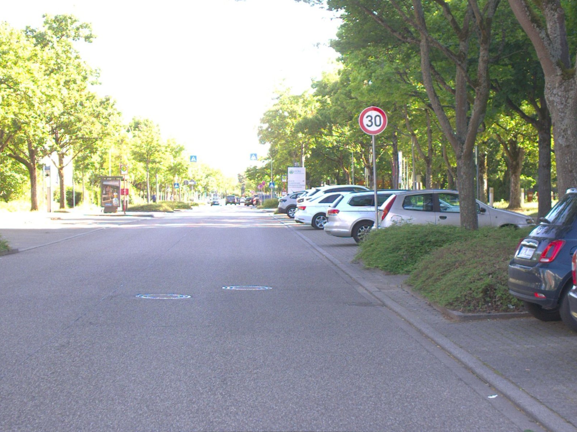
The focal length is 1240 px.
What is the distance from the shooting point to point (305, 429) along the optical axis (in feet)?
26.2

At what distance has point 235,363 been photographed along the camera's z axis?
10957 mm

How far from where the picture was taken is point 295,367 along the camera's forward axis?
10.8 meters

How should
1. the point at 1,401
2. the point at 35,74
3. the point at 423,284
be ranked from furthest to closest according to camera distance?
the point at 35,74 → the point at 423,284 → the point at 1,401

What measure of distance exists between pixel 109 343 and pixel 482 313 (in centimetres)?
457

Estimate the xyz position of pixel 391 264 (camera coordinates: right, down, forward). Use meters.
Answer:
(1.83, 0.86, 22.13)

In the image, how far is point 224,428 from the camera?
26.0 ft

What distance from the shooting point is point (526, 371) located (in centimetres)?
1042

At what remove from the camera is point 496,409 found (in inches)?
347

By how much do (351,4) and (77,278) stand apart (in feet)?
29.0

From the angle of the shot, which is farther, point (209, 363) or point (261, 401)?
point (209, 363)

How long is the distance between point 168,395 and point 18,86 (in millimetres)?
45774

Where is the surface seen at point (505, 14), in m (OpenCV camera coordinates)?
(4.58, -4.23, 26.22)

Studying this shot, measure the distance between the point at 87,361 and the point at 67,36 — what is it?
167ft

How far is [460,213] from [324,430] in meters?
20.3

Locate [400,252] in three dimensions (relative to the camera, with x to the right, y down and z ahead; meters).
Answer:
(2.00, 0.65, 22.29)

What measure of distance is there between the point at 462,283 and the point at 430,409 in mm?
6687

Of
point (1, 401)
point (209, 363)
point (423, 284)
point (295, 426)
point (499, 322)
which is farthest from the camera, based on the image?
point (423, 284)

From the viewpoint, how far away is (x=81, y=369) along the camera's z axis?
1048cm

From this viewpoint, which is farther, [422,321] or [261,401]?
[422,321]

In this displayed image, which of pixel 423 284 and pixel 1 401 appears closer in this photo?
pixel 1 401

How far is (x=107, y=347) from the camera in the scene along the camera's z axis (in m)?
12.0

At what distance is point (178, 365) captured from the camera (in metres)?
10.9
